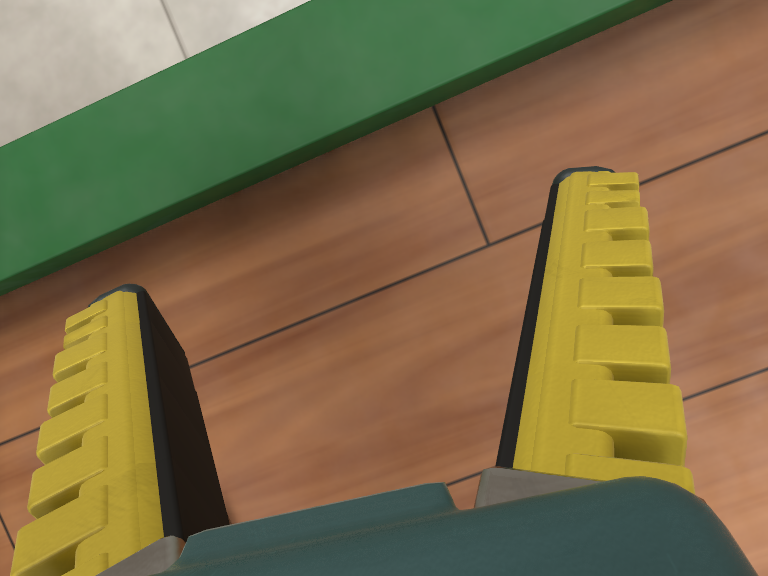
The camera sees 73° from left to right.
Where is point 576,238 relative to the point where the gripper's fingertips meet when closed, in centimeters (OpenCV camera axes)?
(4.6, -0.6, -4.0)

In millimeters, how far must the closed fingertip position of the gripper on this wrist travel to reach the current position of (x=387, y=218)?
180

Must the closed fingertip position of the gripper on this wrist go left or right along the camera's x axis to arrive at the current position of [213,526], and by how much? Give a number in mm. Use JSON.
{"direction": "left", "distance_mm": 21}

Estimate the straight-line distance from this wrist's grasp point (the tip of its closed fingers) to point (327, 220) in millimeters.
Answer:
184

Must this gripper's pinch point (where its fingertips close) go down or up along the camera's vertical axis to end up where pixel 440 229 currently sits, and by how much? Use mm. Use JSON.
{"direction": "up", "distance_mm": 32}

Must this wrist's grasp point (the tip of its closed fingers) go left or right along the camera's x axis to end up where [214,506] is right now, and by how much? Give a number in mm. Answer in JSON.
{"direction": "left", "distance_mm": 23}

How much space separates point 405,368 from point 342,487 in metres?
0.088

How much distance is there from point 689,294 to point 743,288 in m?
0.031

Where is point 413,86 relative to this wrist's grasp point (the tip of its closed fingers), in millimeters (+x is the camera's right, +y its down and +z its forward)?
(24, -104, 135)

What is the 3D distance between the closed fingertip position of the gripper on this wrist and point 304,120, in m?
0.169

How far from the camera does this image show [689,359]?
309mm

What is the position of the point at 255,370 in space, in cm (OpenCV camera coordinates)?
(-8.2, 5.3, 32.9)

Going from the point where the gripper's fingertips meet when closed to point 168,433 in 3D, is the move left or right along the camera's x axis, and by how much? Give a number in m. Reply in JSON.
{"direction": "left", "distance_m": 0.029}

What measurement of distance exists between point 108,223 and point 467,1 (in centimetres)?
23.1

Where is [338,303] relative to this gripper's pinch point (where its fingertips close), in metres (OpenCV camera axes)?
(-0.020, 0.014, 0.182)

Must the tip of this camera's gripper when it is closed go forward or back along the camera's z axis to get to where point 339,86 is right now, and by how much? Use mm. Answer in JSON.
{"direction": "forward", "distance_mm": 138}

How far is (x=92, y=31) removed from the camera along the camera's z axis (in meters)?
1.180

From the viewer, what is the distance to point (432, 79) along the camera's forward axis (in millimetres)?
274

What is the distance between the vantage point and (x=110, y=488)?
77 millimetres

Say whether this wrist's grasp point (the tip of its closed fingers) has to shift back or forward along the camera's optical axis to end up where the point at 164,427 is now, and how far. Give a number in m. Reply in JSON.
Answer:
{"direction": "back", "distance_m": 0.051}
